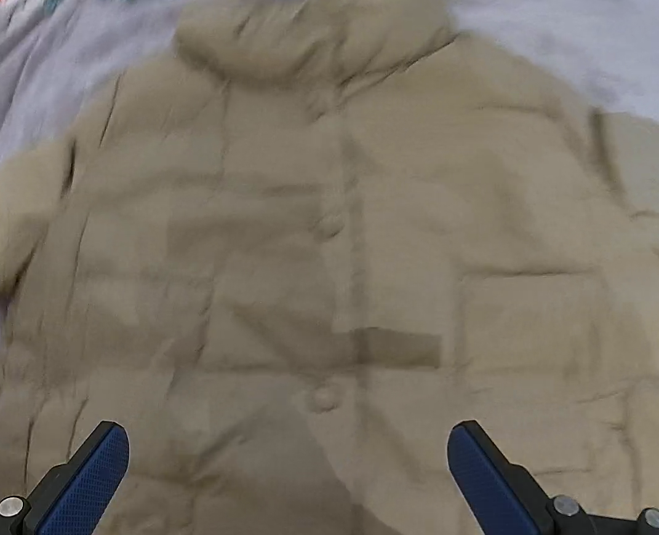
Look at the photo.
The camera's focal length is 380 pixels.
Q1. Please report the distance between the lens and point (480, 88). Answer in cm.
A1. 26.8

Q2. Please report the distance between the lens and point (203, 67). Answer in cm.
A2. 30.1

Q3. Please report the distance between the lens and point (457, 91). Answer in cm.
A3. 26.7

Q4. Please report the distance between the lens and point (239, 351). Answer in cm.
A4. 20.1

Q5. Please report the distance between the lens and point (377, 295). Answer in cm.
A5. 20.9

